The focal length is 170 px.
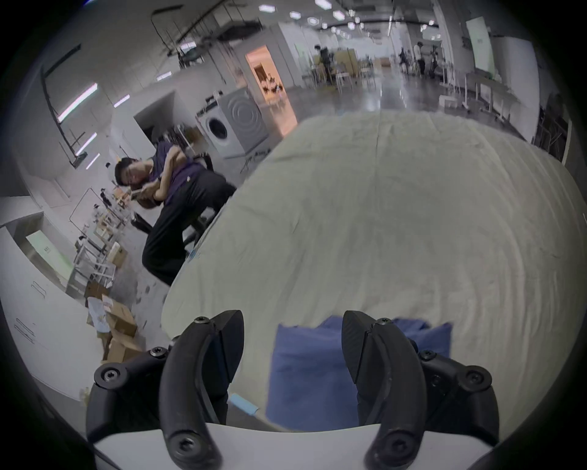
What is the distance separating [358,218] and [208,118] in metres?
2.277

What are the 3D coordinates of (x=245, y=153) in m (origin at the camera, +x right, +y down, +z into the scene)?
(-0.635, -1.071, 2.057)

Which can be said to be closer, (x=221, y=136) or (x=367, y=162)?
(x=367, y=162)

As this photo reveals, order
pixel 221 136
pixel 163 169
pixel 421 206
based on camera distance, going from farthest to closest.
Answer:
pixel 221 136 > pixel 163 169 > pixel 421 206

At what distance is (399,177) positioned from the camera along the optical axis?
15.37 inches

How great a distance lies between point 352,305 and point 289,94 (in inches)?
286.46

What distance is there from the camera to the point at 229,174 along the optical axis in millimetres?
2093

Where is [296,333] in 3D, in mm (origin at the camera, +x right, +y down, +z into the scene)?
(4, 161, 260)

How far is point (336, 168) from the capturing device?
508 millimetres

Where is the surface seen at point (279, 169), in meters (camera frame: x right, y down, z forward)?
(-0.053, -0.256, 0.641)

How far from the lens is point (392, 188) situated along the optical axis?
378 millimetres

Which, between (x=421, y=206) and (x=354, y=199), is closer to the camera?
(x=421, y=206)

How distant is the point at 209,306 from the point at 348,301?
325 millimetres

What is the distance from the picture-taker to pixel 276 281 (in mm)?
353

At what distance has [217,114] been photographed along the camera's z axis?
1619 mm

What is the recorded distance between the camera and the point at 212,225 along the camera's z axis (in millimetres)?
593

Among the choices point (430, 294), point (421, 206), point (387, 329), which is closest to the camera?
point (387, 329)

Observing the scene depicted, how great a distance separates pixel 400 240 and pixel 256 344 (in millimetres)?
338

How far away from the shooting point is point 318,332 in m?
0.247

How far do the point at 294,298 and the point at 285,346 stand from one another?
0.304 feet

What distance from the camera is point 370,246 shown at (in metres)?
0.318

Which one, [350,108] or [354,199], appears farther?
[350,108]

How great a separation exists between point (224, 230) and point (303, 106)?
399.9 centimetres
